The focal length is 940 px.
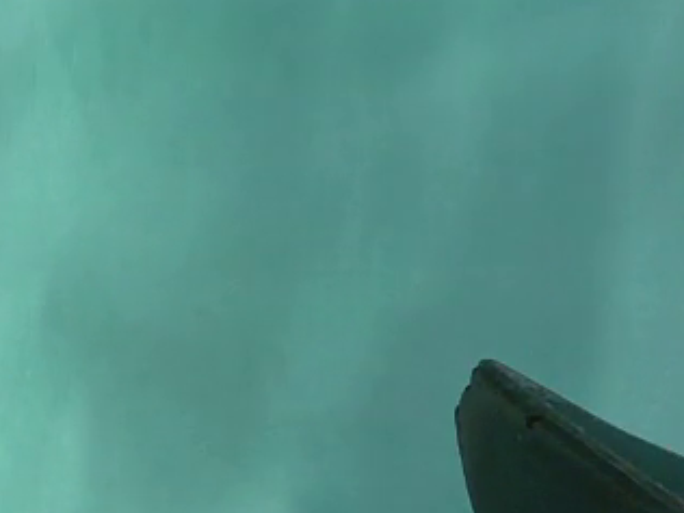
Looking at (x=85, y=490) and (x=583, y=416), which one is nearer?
(x=583, y=416)

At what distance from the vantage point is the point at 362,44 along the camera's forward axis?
0.18 m

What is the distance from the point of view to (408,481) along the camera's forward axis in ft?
0.63

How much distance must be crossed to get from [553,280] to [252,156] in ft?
0.20

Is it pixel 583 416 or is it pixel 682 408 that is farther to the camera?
pixel 682 408

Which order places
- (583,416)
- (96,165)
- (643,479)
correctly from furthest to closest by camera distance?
(96,165), (583,416), (643,479)

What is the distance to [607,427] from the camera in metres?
0.12

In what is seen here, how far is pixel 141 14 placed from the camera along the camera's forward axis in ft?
0.58

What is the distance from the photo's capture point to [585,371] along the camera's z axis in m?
0.19

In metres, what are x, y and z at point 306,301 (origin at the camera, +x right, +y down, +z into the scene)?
(-0.008, 0.009, 0.185)

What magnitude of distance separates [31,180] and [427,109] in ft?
0.26

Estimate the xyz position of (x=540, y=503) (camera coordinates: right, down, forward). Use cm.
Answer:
(2.4, 3.0, 11.8)

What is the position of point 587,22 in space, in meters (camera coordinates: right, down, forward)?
(0.044, -0.043, 0.182)

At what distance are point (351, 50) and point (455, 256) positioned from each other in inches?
1.74

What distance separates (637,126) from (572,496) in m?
0.10

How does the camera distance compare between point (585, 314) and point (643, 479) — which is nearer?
point (643, 479)

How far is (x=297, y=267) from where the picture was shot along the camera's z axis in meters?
0.18

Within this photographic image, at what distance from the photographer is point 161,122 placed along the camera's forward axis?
0.589 feet

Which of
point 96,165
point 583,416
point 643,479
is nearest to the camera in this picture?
point 643,479

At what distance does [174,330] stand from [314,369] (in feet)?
0.10

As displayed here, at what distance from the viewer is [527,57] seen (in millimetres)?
182

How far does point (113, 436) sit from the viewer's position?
0.613 ft

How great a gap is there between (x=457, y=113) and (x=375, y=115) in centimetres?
1.5
